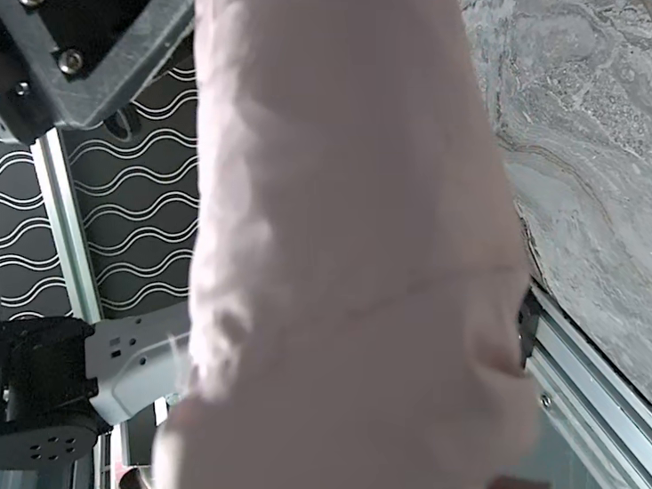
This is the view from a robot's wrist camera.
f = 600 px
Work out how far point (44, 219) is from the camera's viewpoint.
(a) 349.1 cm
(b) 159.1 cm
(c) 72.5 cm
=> c
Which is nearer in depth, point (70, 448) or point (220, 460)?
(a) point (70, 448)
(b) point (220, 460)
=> b
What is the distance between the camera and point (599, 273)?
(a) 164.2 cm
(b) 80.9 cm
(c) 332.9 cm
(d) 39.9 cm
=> d
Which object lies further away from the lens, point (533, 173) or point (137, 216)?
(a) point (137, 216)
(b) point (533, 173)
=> a
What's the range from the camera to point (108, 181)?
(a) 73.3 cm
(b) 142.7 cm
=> a
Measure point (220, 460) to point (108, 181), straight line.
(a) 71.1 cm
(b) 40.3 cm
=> a
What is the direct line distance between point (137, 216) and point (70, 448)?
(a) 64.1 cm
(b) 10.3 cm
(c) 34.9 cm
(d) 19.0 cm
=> c
